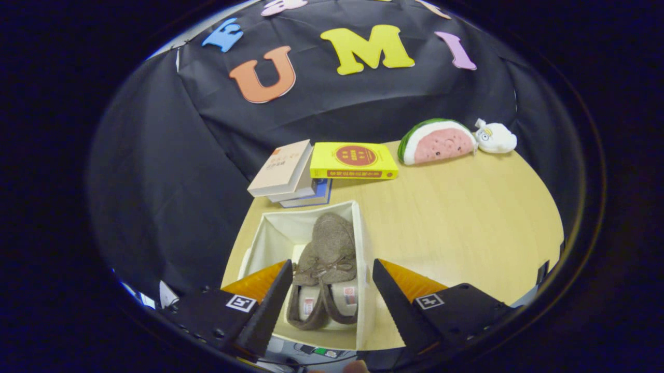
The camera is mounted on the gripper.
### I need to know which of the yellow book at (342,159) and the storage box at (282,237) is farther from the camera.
The farther one is the yellow book.

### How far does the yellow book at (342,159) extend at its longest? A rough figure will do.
My estimate is 26 cm.

